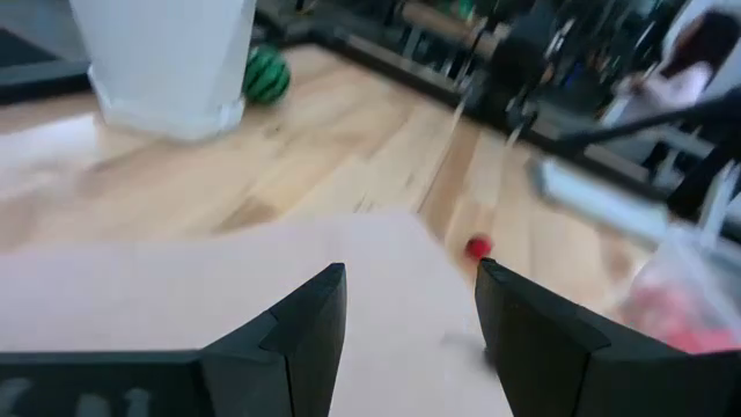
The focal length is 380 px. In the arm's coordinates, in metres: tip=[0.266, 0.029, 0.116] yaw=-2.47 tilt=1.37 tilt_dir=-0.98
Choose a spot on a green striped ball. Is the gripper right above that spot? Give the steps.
Green striped ball: pixel (266, 82)
Going straight down, the gripper lands: below the image
Offset right in the image ≈ -0.112 m
Offset up in the image ≈ 0.352 m
Image right, in the arm's axes = (cos(yaw), sin(yaw)) = (cos(-2.47), sin(-2.47)) = (-0.783, -0.622)
Image up, in the arm's axes = (-sin(yaw), cos(yaw)) = (0.622, -0.783)
Move = offset right × image right + offset up × image up = -0.112 × (-0.783, -0.622) + 0.352 × (0.622, -0.783) = (0.307, -0.206) m
New position = tip + move = (0.266, 0.029) + (0.307, -0.206) = (0.573, -0.177) m
Distance to move = √(0.307² + (-0.206)²) = 0.370 m
Lined up (within 0.02 m)? 0.370 ≥ 0.02, so no
